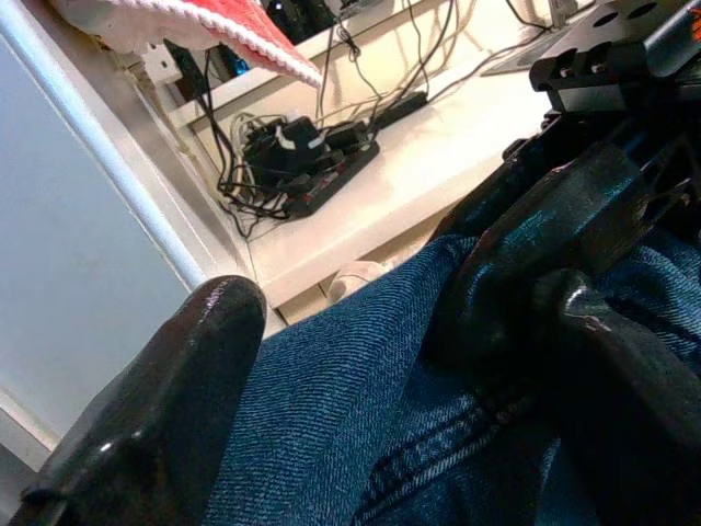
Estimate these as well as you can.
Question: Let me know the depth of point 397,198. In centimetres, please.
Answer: ~59.3 cm.

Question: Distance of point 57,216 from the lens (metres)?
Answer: ~0.244 m.

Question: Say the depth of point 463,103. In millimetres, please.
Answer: ~787 mm.

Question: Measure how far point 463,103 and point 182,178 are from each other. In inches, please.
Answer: ~21.5 in.

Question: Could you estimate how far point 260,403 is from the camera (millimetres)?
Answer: ~87 mm.

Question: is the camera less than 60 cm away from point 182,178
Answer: Yes.

